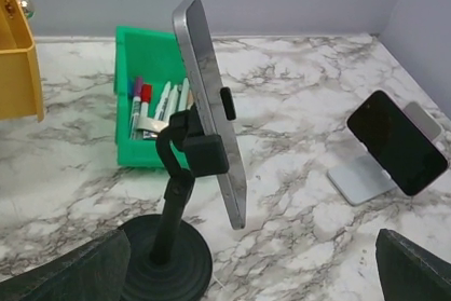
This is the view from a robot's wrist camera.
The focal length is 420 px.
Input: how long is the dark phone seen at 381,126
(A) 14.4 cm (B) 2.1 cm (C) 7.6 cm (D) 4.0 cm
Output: A
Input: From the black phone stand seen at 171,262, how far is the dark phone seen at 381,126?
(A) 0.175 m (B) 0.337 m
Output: B
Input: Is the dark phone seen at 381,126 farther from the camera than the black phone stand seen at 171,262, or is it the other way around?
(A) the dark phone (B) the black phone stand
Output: A
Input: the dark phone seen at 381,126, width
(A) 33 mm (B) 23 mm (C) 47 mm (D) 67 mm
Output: D
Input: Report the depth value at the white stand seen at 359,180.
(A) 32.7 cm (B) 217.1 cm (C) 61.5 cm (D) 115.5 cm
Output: C
